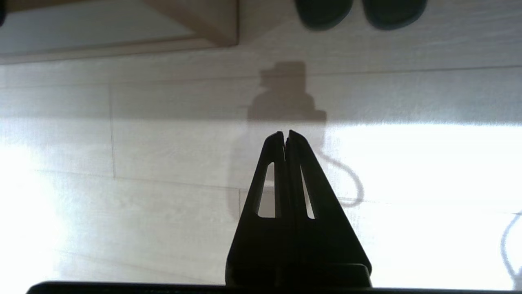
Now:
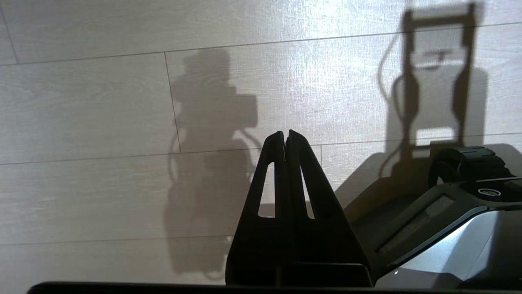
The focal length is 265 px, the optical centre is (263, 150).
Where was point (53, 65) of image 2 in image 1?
[147, 184]
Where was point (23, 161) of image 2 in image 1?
[108, 259]
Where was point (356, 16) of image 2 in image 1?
[477, 187]
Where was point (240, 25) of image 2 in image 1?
[329, 176]
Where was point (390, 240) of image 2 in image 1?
out of view
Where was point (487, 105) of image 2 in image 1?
out of view
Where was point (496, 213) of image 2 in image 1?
out of view
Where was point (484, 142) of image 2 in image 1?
out of view
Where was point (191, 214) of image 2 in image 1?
out of view
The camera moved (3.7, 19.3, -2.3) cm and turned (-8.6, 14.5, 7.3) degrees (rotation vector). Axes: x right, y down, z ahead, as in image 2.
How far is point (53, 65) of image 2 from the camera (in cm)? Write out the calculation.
In image 1: (147, 184)
Lens distortion: small
With the camera's turn undone = (147, 184) rotated by (8.6, -14.5, -7.3) degrees = (61, 167)
Disparity in y = 167 - 65 = 102 px
Pixels from centre = 167 - 150 = 17 px
Depth = (focal length * move down - pixels from centre * move ahead) / disparity = (265 * 19.3 - 17 * (-2.3)) / 102 = (5114.5 - (-39.1)) / 102 = 5153.6 / 102 = 50.5 cm
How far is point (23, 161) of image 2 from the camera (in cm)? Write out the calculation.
In image 1: (108, 259)
Lens distortion: small
With the camera's turn undone = (108, 259) rotated by (8.6, -14.5, -7.3) degrees = (30, 257)
Disparity in y = 257 - 161 = 96 px
Pixels from centre = 257 - 150 = 107 px
Depth = (focal length * move down - pixels from centre * move ahead) / disparity = (265 * 19.3 - 107 * (-2.3)) / 96 = (5114.5 - (-246.1)) / 96 = 5360.6 / 96 = 55.8 cm
